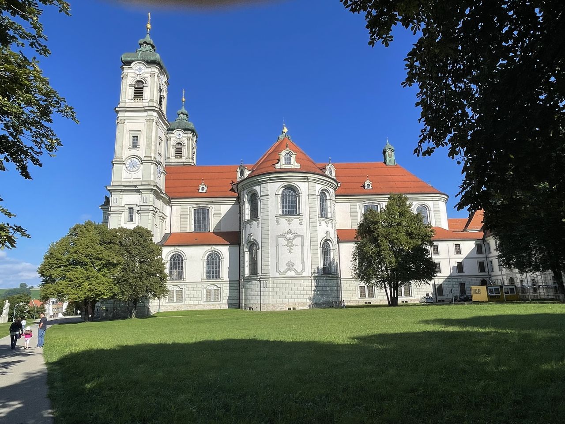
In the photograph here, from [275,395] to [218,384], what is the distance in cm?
140

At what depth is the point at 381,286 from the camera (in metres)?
37.4

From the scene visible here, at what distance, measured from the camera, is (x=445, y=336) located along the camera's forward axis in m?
12.4

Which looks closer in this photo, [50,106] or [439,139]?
[439,139]

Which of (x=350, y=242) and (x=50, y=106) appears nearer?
(x=50, y=106)

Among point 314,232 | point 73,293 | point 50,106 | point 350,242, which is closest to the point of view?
point 50,106

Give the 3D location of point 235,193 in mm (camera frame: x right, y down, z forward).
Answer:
(-5868, -2342, 50312)

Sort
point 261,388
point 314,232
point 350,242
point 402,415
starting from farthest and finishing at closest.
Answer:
point 350,242
point 314,232
point 261,388
point 402,415

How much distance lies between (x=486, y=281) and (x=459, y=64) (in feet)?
166

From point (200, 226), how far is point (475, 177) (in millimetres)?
44839

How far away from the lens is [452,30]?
640 centimetres

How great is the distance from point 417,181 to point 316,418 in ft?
164

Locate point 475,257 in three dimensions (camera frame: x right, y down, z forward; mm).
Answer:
(24094, 5658, 50406)

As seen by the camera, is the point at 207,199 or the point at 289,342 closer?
the point at 289,342

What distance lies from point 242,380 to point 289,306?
1140 inches

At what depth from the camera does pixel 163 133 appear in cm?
5100

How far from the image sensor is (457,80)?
711 cm

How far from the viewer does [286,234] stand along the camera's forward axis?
3806 centimetres

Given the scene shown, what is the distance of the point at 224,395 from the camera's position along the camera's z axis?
6910 millimetres

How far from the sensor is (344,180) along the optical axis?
173 feet

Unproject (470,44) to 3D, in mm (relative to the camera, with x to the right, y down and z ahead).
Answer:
(2999, -2662, 6422)

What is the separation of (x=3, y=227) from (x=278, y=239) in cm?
3026

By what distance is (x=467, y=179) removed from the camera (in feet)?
22.4
